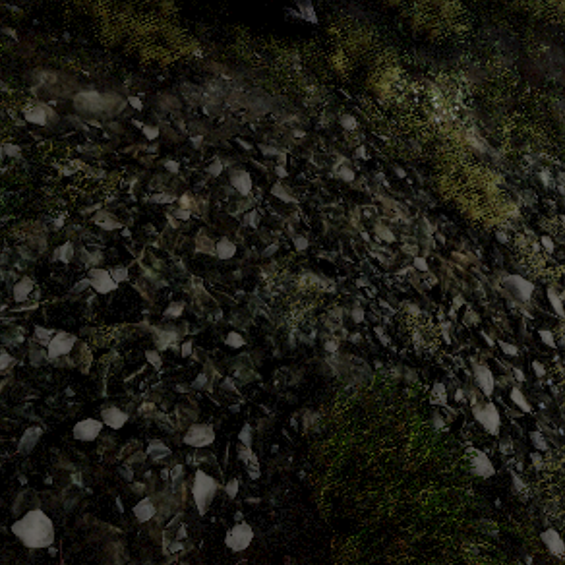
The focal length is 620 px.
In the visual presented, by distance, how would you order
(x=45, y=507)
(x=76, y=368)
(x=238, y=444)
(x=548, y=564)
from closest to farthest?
1. (x=45, y=507)
2. (x=76, y=368)
3. (x=238, y=444)
4. (x=548, y=564)

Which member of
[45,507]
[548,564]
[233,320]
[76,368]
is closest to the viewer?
[45,507]

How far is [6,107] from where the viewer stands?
352cm

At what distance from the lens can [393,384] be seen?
3705 mm

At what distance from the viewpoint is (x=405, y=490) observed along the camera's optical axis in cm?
342

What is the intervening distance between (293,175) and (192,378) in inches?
71.0

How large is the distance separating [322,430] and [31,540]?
1544 millimetres

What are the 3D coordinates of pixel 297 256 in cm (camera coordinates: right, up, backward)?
(9, 20, -417)

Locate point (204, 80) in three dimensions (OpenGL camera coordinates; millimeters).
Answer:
(-608, 1564, -4556)

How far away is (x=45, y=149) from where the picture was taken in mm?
3514

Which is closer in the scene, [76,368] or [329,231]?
[76,368]

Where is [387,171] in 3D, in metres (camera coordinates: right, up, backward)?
(0.89, 0.96, -5.16)

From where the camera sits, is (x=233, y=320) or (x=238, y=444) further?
(x=233, y=320)

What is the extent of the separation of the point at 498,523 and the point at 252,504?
159 cm

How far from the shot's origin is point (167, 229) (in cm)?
375

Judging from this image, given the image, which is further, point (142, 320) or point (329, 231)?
point (329, 231)

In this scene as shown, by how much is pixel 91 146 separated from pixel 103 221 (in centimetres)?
64

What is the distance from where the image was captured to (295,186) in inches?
177

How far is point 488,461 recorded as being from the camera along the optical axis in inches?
162

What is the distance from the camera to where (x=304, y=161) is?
184 inches

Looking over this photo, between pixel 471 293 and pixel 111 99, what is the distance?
305 centimetres

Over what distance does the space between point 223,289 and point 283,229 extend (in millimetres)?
714

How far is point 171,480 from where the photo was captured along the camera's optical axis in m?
3.10
